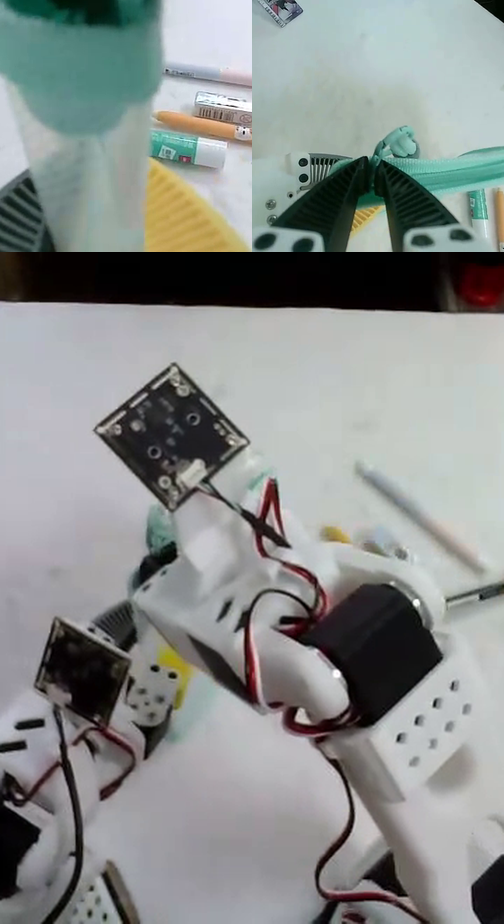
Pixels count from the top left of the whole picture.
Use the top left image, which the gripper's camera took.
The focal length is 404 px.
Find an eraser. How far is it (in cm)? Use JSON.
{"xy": [232, 108], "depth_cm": 32.8}
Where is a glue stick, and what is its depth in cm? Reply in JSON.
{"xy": [188, 149], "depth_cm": 29.6}
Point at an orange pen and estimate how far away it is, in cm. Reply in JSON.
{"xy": [247, 135], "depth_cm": 31.7}
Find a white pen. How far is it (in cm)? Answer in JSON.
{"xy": [233, 79], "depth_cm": 37.0}
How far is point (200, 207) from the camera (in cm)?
10.2
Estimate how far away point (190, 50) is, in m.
0.424
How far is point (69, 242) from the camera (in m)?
0.087
